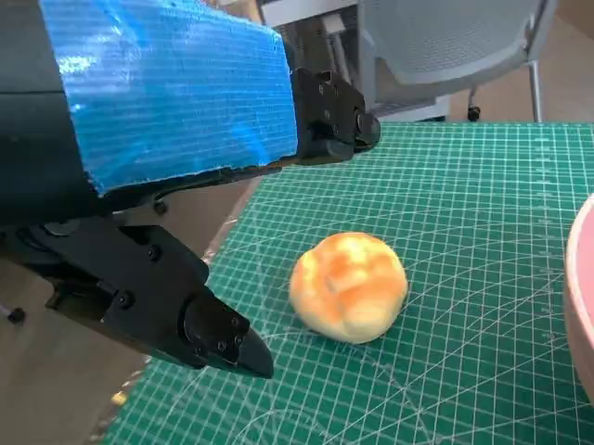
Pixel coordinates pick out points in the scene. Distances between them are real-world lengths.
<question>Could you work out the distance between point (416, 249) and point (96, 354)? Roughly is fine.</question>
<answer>~1293 millimetres</answer>
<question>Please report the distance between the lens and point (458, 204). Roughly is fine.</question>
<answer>~304 millimetres</answer>
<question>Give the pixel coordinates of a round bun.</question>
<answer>(348, 287)</answer>
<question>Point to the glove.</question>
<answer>not visible</answer>
